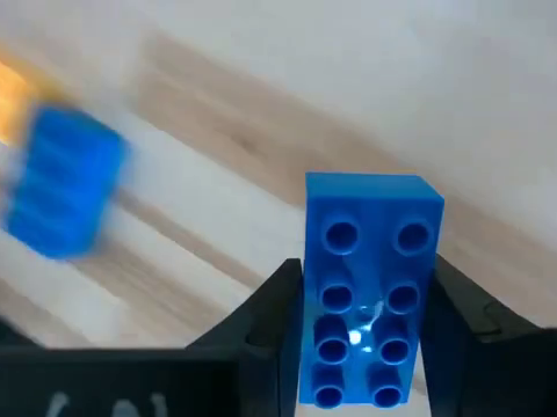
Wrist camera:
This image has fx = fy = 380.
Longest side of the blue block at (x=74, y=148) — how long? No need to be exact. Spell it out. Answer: Seven centimetres
